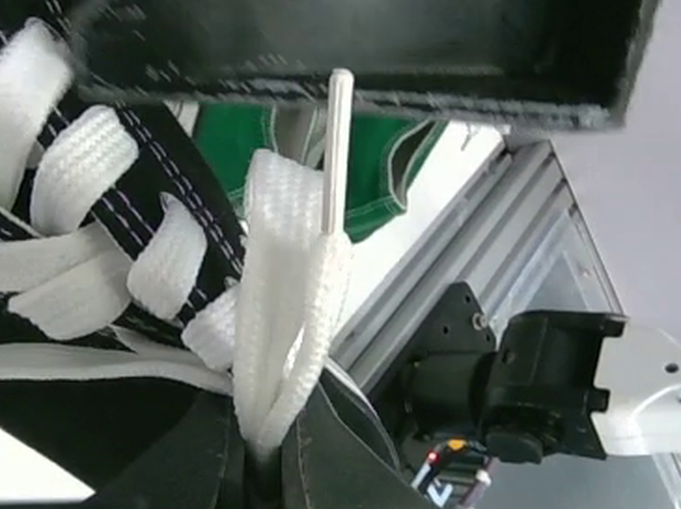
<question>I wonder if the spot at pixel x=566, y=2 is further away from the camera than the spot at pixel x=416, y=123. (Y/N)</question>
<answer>N</answer>
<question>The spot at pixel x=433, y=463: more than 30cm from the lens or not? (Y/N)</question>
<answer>Y</answer>
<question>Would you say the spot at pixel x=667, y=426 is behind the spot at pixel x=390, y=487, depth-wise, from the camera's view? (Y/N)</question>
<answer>Y</answer>
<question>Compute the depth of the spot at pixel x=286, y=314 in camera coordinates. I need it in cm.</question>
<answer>It's about 10.8cm away.</answer>
